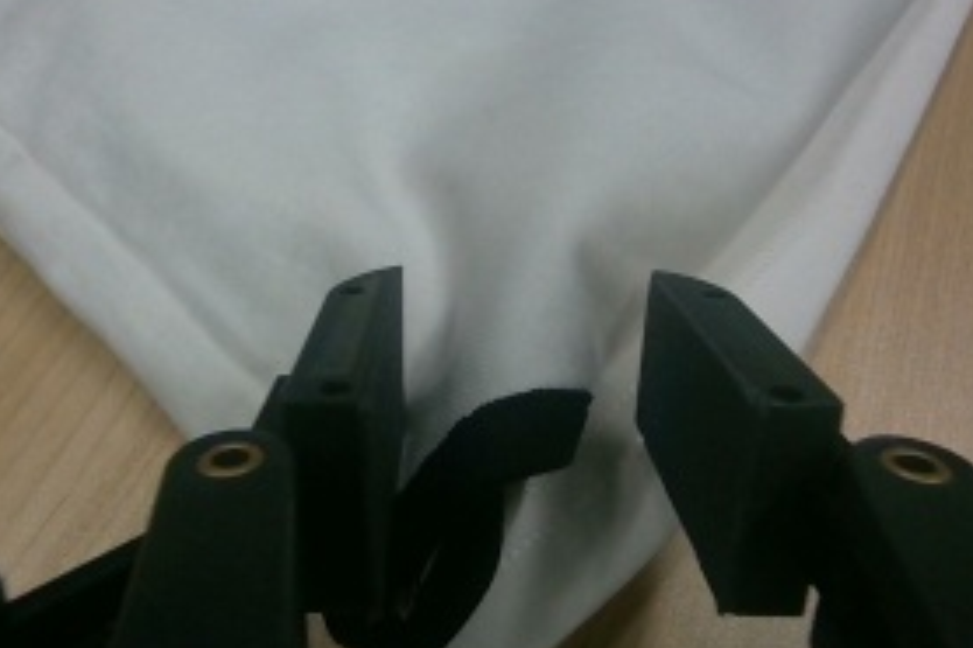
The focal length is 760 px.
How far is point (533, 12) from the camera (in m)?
0.173
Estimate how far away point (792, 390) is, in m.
0.068
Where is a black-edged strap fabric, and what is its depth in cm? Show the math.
Position in the image: (509, 443)
Edge pixels: (409, 484), (498, 541)
Size in the image = √((498 − 409)² + (541 − 484)²) = 106 px
Real size ≈ 1.3 cm
Depth = focal length × real size / size in the image = 760 × 1.3 / 106 = 9.3 cm
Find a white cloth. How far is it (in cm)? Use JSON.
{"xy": [537, 71], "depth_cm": 16.0}
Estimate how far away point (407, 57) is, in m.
0.166
